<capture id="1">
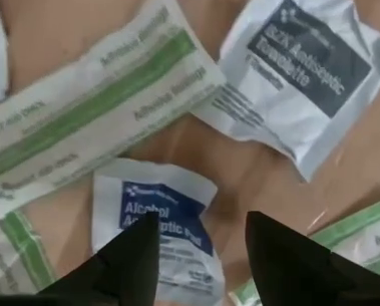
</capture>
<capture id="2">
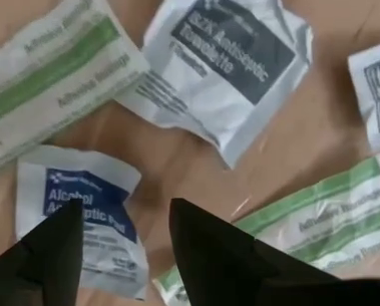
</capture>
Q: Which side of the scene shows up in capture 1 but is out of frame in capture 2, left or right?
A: left
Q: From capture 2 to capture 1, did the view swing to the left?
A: yes
